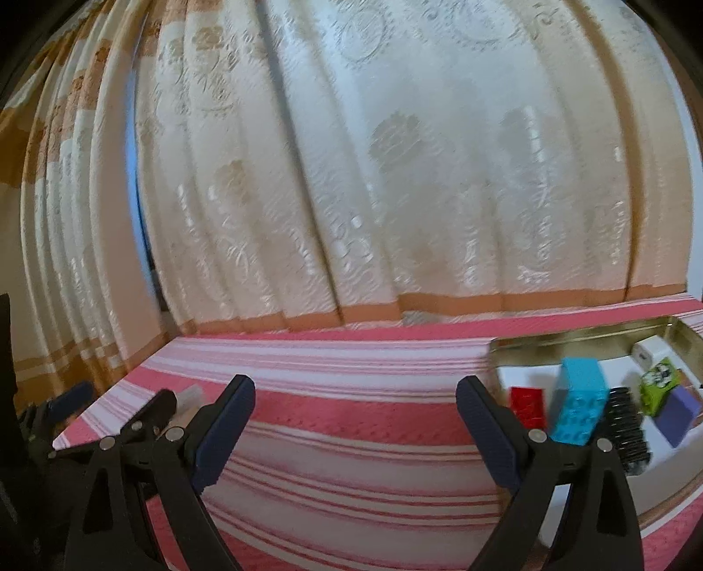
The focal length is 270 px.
Taking pixel <403, 319> as the reference, pixel <215, 334> is farther away by 0.074 m.
The z-distance from the camera to pixel <187, 352> is 0.424 m.
distance from pixel <403, 319> to pixel <420, 430> is roughly 0.221 m
The z-distance from the camera to pixel <420, 430> is 0.208 m.
Seen from the camera, pixel <232, 196> lies at a depth of 0.379 m.
From pixel <232, 196> to pixel <215, 334> it is 0.270 m.
Pixel <493, 302> lies at a distance from pixel <219, 387> of about 0.401 m.
